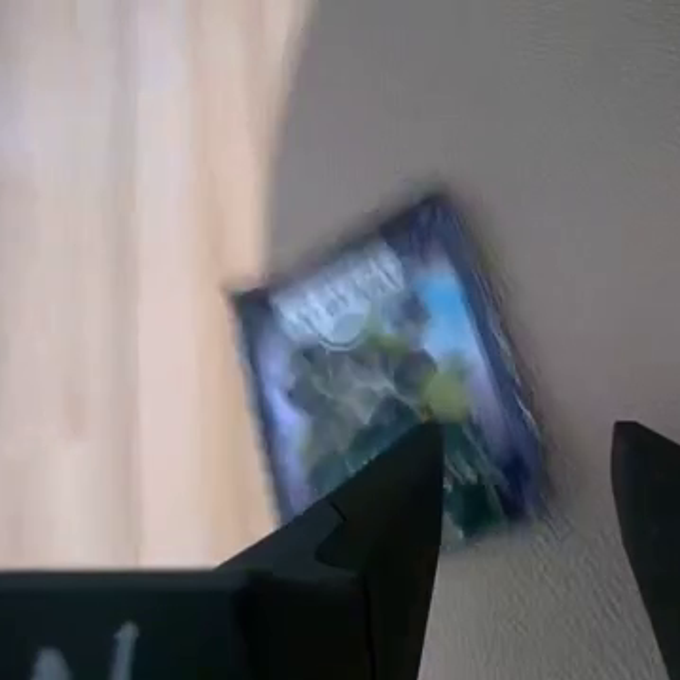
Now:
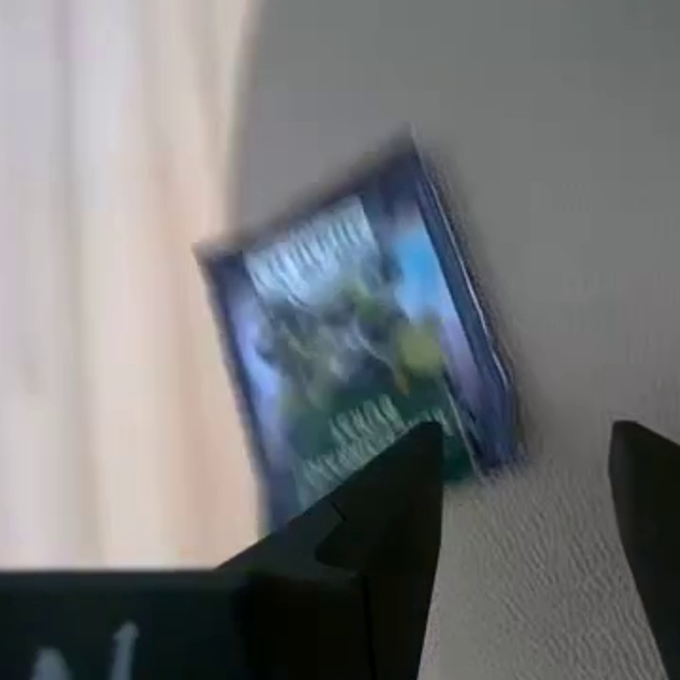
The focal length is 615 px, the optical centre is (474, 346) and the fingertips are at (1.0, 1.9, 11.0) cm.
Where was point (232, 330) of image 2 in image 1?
[256, 368]
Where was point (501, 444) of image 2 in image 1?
[529, 494]
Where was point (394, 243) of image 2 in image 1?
[421, 283]
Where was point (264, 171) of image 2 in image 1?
[297, 211]
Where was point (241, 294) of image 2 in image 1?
[266, 331]
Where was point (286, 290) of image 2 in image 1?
[311, 327]
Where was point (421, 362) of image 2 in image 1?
[446, 407]
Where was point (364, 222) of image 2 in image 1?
[394, 264]
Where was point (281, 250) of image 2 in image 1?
[308, 288]
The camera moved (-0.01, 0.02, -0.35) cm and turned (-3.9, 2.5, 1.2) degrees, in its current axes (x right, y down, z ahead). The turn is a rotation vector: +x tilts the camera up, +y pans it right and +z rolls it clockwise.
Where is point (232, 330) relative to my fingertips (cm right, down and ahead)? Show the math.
Same point in image 1: (256, 368)
Lens distortion: small
Corrected for the turn = (256, 368) rotated by (3.9, -2.5, -1.2) degrees = (225, 331)
Parallax in x = 225 - 232 = -7 px, too small to triangulate
Estimated depth ~ 15.1 cm
Right of the camera = (x - centre x) * depth / focal length = (232 - 474) * 15.1 / 615 = -5.9 cm
Down from the camera = (y - centre y) * depth / focal length = (330 - 346) * 15.1 / 615 = -0.4 cm
From the fingertips = (right, down, depth) - fingertips = (-5.9, -0.4, 15.1) - (1.0, 1.9, 11.0) = (-6.9, -2.3, 4.1) cm
Between the fingers? no
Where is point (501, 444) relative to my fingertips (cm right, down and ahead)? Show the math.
Same point in image 1: (529, 494)
Lens distortion: small
Corrected for the turn = (529, 494) rotated by (3.9, -2.5, -1.2) degrees = (504, 449)
Parallax in y = 449 - 444 = 5 px, too small to triangulate
Estimated depth ~ 12.5 cm
Right of the camera = (x - centre x) * depth / focal length = (501 - 474) * 12.5 / 615 = 0.5 cm
Down from the camera = (y - centre y) * depth / focal length = (444 - 346) * 12.5 / 615 = 2.0 cm
From the fingertips = (right, down, depth) - fingertips = (0.5, 2.0, 12.5) - (1.0, 1.9, 11.0) = (-0.5, 0.1, 1.5) cm
Between the fingers? maybe
